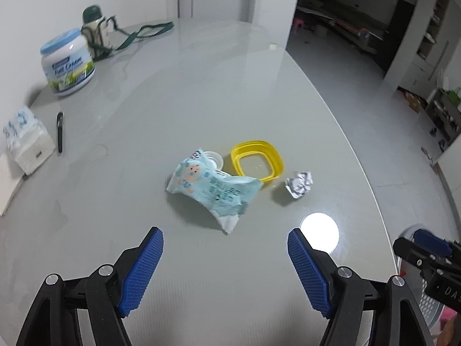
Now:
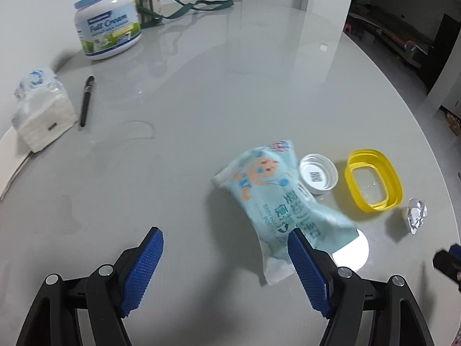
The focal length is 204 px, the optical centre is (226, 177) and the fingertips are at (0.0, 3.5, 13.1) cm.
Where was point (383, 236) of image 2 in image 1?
[270, 202]
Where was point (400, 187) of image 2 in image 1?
[282, 164]
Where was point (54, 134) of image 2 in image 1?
[41, 160]
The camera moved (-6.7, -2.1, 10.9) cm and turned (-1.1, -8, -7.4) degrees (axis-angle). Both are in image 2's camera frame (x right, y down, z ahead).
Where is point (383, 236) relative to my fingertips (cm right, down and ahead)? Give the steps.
Match in image 1: (270, 202)
Lens distortion: too large to triangulate
Depth ≈ 15.4 cm
Right of the camera ≈ 16.0 cm
Down from the camera ≈ 6.0 cm
From the fingertips = (right, down, depth) − fingertips = (16.0, 6.0, 15.4) − (0.0, 3.5, 13.1) = (16.0, 2.5, 2.3) cm
Between the fingers? no
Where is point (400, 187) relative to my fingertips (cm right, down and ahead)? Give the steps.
Match in image 1: (282, 164)
Lens distortion: too large to triangulate
Depth ≈ 16.2 cm
Right of the camera ≈ 19.1 cm
Down from the camera ≈ 1.1 cm
From the fingertips = (right, down, depth) − fingertips = (19.1, 1.1, 16.2) − (0.0, 3.5, 13.1) = (19.1, -2.4, 3.1) cm
Between the fingers? no
